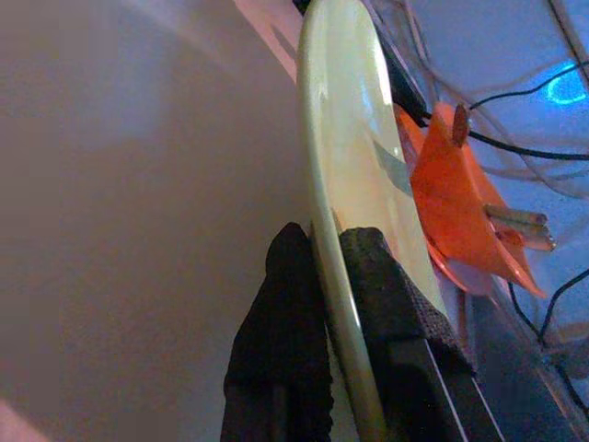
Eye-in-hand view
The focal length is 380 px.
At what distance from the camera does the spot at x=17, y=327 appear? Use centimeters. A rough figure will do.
8 cm

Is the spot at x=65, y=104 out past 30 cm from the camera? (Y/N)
N

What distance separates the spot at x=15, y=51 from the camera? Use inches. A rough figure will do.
4 in

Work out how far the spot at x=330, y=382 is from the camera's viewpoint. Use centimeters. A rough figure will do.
6 cm

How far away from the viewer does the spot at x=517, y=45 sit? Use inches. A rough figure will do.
18 in

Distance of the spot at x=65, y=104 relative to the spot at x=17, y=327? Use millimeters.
67 mm

